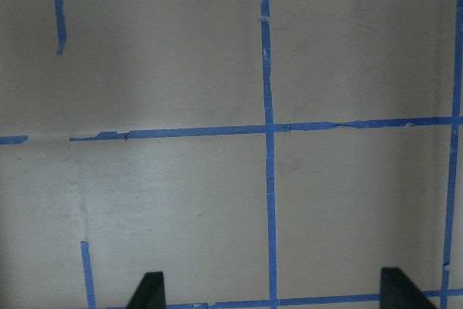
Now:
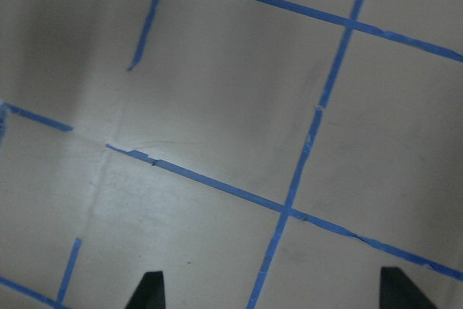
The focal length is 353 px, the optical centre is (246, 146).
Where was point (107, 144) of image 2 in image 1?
[70, 138]
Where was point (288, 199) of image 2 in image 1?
[267, 117]
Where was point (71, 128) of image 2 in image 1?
[26, 137]
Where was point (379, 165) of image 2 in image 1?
[337, 51]
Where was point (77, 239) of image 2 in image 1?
[82, 241]
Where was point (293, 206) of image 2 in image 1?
[274, 122]
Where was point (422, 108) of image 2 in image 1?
out of view
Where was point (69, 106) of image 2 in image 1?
[13, 116]
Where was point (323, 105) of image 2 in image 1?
[266, 14]
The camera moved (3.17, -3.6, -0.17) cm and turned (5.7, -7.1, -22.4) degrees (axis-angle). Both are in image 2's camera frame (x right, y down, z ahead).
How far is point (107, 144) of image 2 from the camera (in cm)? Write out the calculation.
Same point in image 1: (70, 138)
Lens distortion: small
Without the rotation = (70, 138) rotated by (-5.7, 7.1, 22.4) degrees = (130, 117)
Parallax in y = 117 - 144 = -27 px
Pixels from centre = 117 - 146 = -29 px
Depth = (focal length * move down - pixels from centre * move ahead) / parallax = (353 * (-3.6) - (-29) * (-0.17)) / (-27) = (-1270.8 - 4.93) / (-27) = -1275.73 / (-27) = 47.2 cm
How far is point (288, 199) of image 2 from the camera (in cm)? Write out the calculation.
Same point in image 1: (267, 117)
Lens distortion: small
Without the rotation = (267, 117) rotated by (-5.7, 7.1, 22.4) degrees = (313, 170)
Parallax in y = 170 - 199 = -29 px
Pixels from centre = 170 - 146 = 24 px
Depth = (focal length * move down - pixels from centre * move ahead) / parallax = (353 * (-3.6) - 24 * (-0.17)) / (-29) = (-1270.8 - (-4.08)) / (-29) = -1266.72 / (-29) = 43.7 cm
